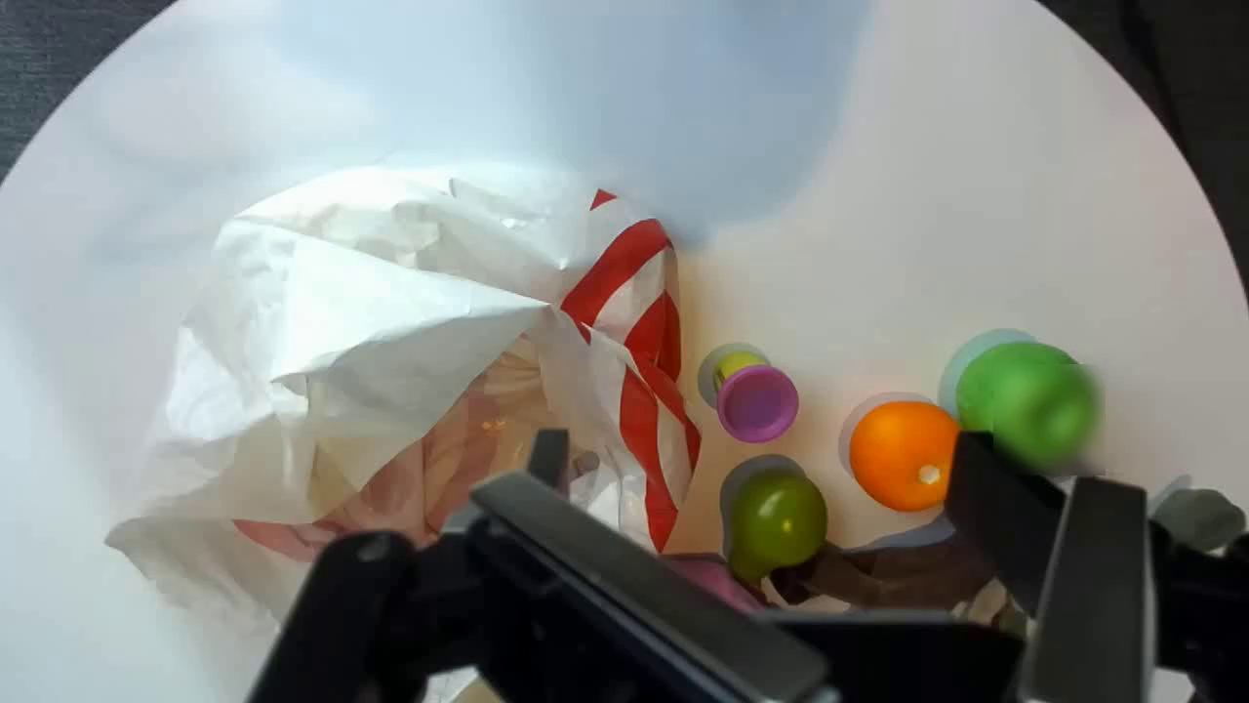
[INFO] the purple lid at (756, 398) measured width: 0.051 meters
